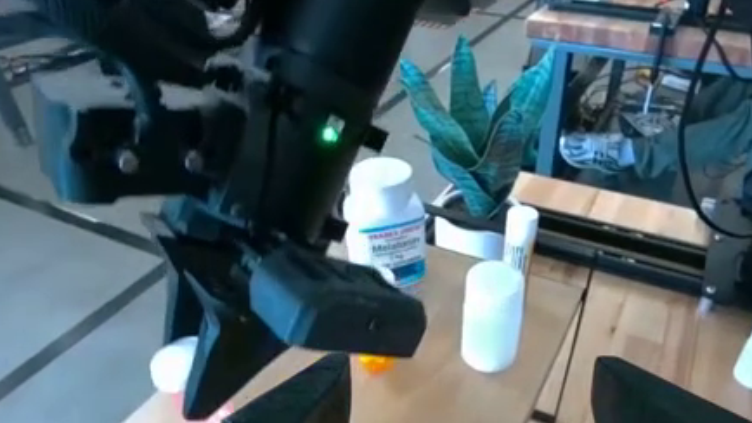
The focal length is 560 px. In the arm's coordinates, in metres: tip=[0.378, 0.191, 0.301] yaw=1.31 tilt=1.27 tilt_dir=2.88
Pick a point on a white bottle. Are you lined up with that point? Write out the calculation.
White bottle: at (383, 208)
Spot straight below the gripper: below the picture
Error right in the picture ≈ -0.042 m
Error up in the picture ≈ 0.234 m
Picture right, in the arm's axes = (cos(yaw), sin(yaw)) = (cos(1.31), sin(1.31)) = (0.258, 0.966)
Picture up, in the arm's axes = (-sin(yaw), cos(yaw)) = (-0.966, 0.258)
Move = error right × picture right + error up × picture up = -0.042 × (0.258, 0.966) + 0.234 × (-0.966, 0.258) = (-0.237, 0.020) m
New position = tip + move = (0.378, 0.191) + (-0.237, 0.020) = (0.141, 0.211) m
Distance to move = √((-0.237)² + 0.020²) = 0.238 m
Lined up (within 0.02 m)? 0.238 ≥ 0.02, so no
